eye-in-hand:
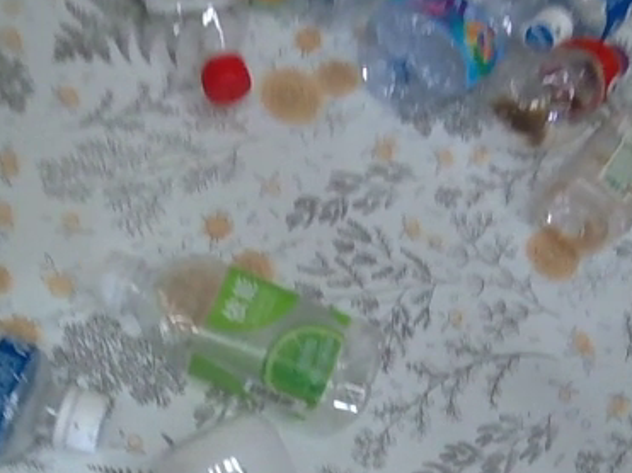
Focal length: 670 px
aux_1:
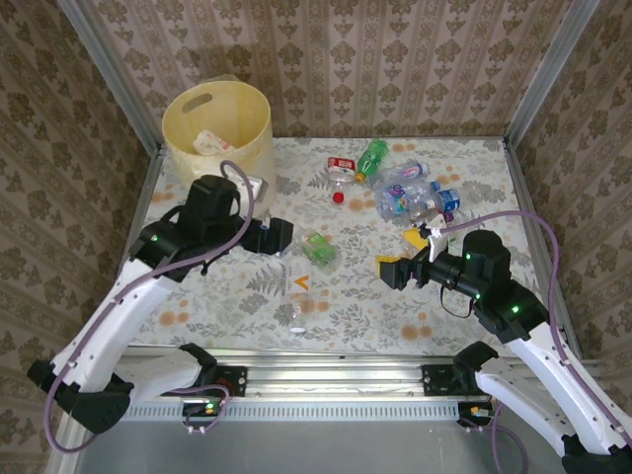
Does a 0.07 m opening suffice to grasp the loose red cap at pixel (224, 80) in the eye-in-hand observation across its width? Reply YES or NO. YES
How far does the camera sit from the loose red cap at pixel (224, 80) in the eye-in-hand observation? 0.425 m
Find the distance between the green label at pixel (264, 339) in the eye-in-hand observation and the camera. 0.348 m
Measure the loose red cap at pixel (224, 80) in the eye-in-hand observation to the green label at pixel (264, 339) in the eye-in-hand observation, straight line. 0.181 m
